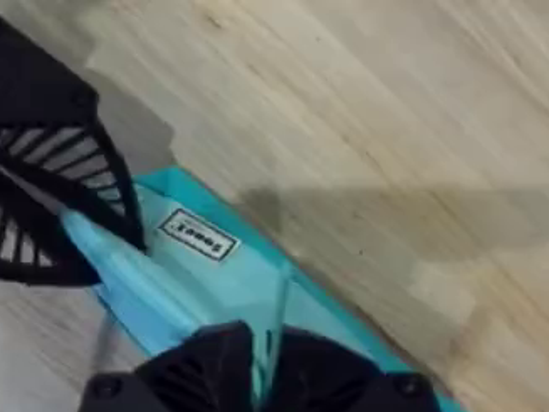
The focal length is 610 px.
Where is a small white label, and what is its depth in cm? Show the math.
Pixel: (187, 227)
Endpoints: (168, 218), (229, 253)
Apparent span = sqrt((229 - 168)**2 + (253 - 218)**2) = 70 px
Real span ~ 3.1 cm
Depth = focal length * real span / apparent span = 610 * 3.1 / 70 = 27.0 cm
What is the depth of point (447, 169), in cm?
31.5
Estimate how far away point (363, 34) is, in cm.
31.0
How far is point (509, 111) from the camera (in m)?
0.311
